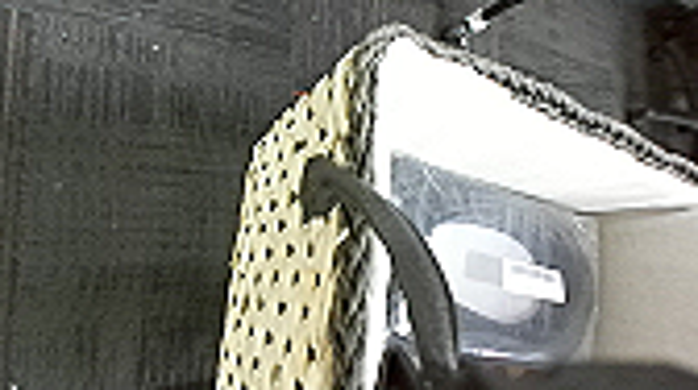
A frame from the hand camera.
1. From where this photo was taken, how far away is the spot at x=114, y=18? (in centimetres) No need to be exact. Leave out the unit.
58
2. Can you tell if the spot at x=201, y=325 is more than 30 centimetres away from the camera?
Yes
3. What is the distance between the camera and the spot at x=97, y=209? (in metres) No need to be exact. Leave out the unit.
0.55
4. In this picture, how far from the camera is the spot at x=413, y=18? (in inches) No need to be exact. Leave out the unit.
35
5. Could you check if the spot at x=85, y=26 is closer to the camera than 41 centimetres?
No
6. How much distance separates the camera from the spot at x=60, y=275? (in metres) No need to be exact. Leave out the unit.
0.52
